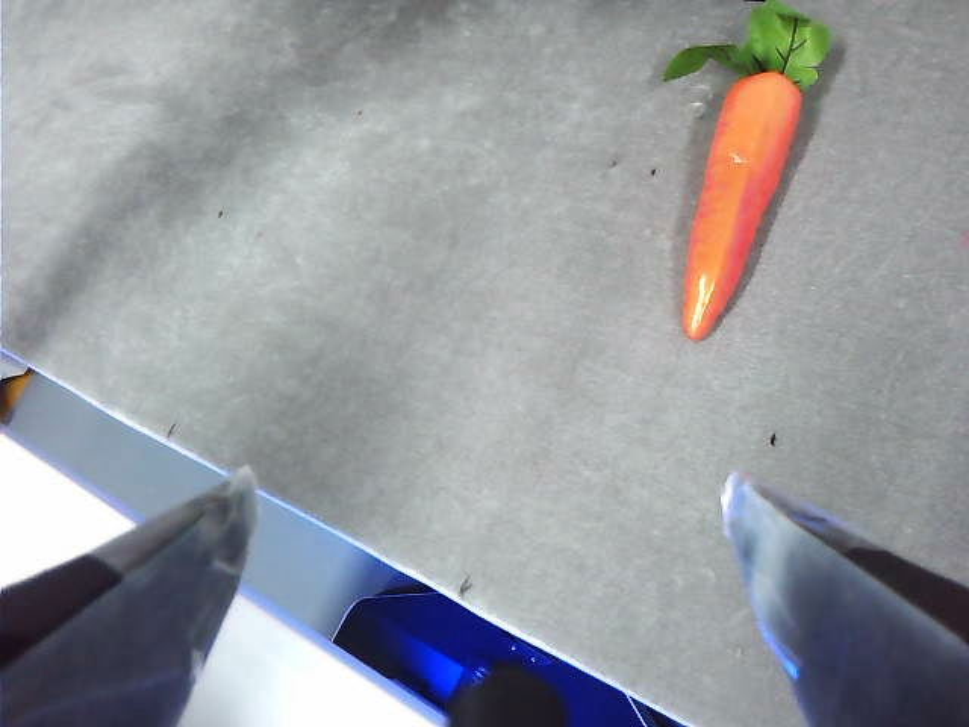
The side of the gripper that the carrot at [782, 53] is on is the right.
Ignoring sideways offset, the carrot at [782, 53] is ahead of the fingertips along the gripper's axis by 27.1 cm.
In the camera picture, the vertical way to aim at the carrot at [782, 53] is up.
